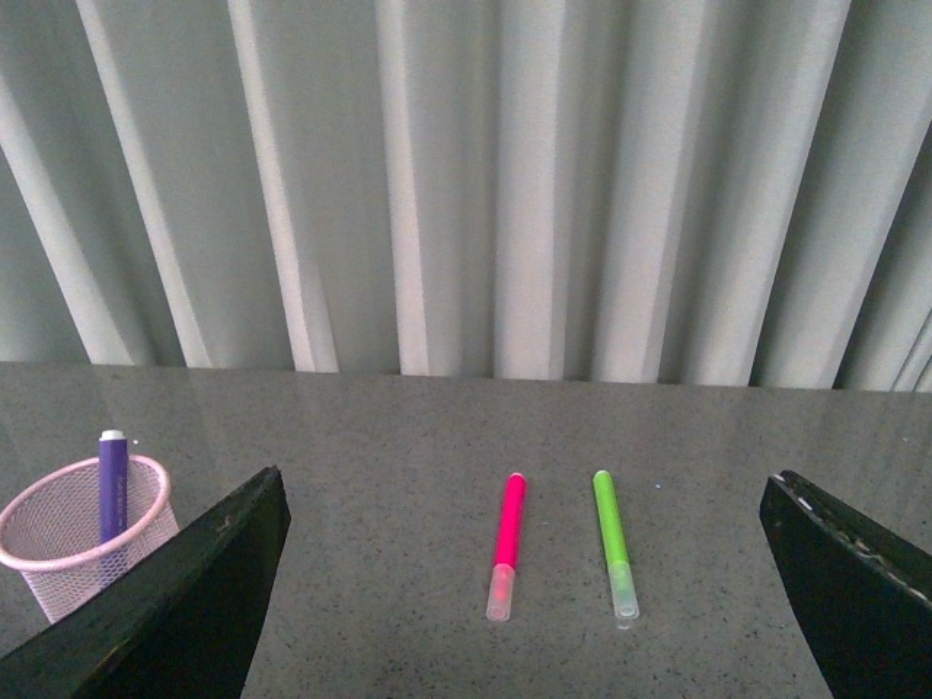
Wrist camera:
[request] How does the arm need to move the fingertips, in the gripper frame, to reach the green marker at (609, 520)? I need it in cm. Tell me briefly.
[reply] 10.0 centimeters to the right, 26.1 centimeters down and 24.5 centimeters forward.
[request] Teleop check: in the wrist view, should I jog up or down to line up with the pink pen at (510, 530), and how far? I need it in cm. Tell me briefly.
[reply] That's 26.0 centimeters down, gripper frame.
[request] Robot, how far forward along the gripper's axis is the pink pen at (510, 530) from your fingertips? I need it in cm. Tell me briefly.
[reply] 23.4 centimeters along the approach axis.
